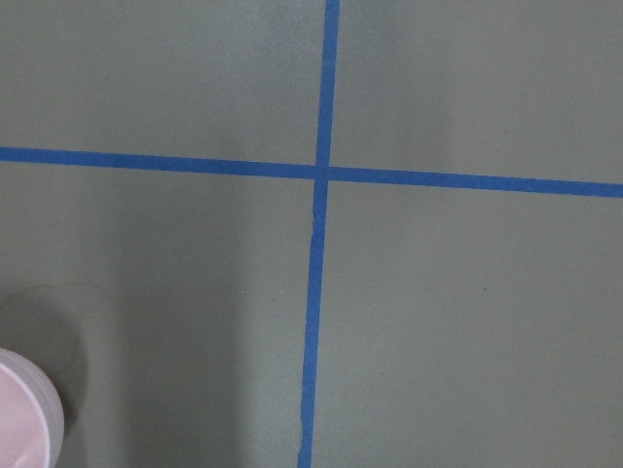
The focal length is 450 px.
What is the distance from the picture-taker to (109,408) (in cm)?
33.0

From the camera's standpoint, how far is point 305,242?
0.328 m

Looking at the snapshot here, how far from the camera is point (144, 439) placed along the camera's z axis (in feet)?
1.086

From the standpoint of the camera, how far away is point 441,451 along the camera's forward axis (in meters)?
0.336

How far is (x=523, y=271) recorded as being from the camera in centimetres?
33.3

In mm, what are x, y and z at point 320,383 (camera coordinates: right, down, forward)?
(7, 112, 332)

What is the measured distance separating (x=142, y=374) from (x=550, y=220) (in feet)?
1.053

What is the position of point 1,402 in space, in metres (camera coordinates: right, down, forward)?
(-0.221, 0.121, 0.318)

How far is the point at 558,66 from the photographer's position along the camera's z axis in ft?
1.075

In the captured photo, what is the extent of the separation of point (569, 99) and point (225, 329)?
30.4cm

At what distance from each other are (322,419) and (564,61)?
0.317m

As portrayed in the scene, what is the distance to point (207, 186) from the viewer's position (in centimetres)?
32.5

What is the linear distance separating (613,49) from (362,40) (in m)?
0.185

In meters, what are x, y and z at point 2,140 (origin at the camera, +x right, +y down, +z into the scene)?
(-0.222, -0.066, 0.321)

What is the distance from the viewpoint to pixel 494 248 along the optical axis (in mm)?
332

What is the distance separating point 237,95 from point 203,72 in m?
0.028

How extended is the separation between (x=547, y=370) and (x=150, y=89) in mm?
358

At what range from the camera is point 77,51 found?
1.049 feet
